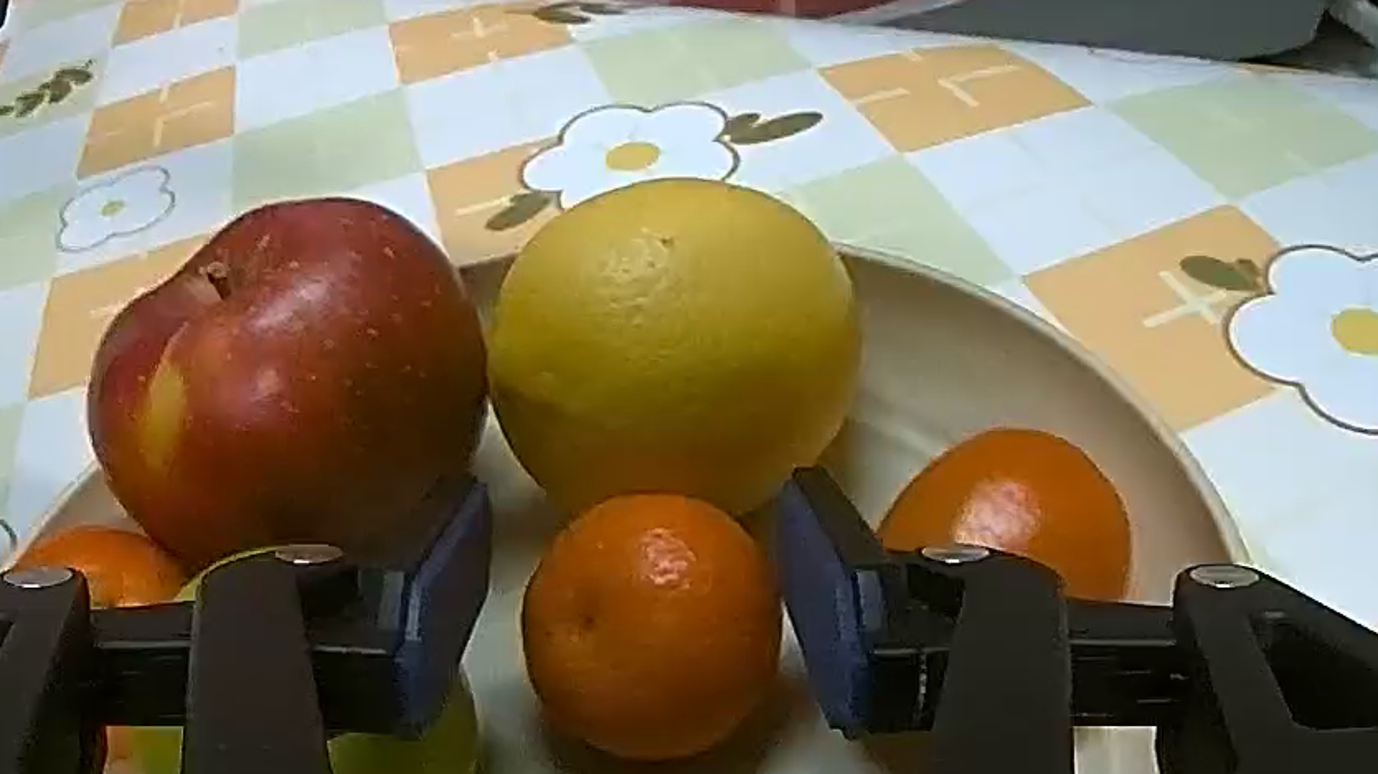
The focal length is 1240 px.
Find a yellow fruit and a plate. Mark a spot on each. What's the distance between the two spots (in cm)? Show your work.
Yellow fruit: at (680, 325), depth ≈ 17.0 cm
Plate: at (954, 363), depth ≈ 19.6 cm
Gap across the image ≈ 4.7 cm
Depth gap = 19.6 − 17.0 = 2.6 cm
Distance = √(gap across the image² + depth gap²) = √(4.7² + 2.6²) = 5.4 cm
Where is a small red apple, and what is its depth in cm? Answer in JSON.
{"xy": [294, 385], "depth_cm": 17.0}
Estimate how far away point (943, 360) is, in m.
0.197
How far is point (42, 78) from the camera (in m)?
0.439
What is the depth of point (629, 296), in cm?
17.3
